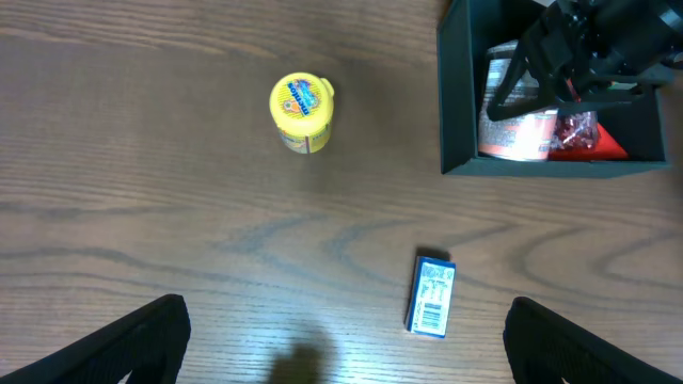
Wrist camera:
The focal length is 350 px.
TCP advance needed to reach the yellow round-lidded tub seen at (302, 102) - 23.3 cm
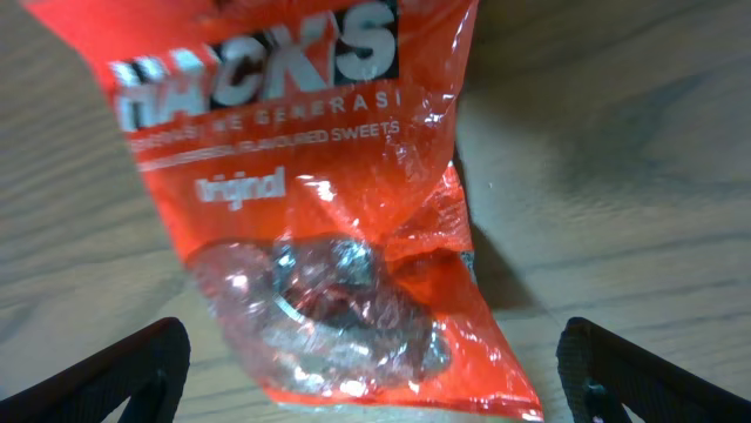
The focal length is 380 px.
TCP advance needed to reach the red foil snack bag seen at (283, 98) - 2.1 cm
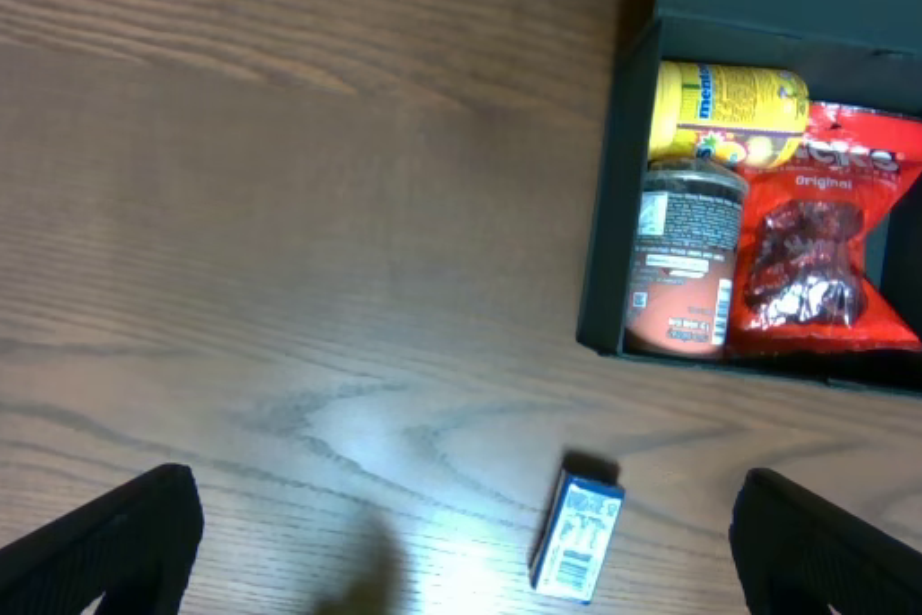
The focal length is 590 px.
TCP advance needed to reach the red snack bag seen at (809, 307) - 22.7 cm
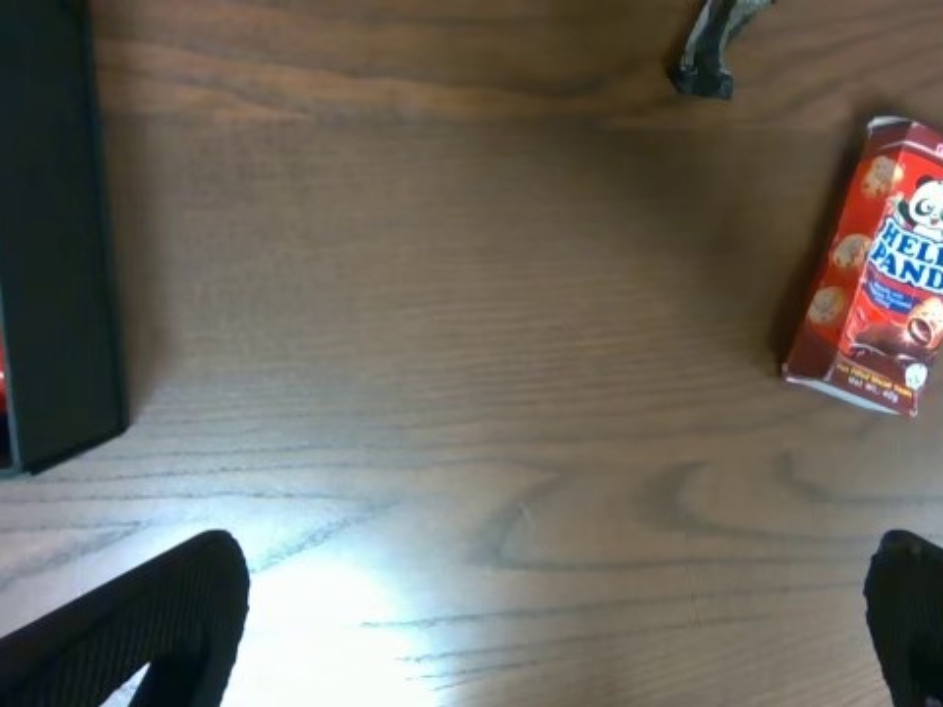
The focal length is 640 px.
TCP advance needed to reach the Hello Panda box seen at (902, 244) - 24.9 cm
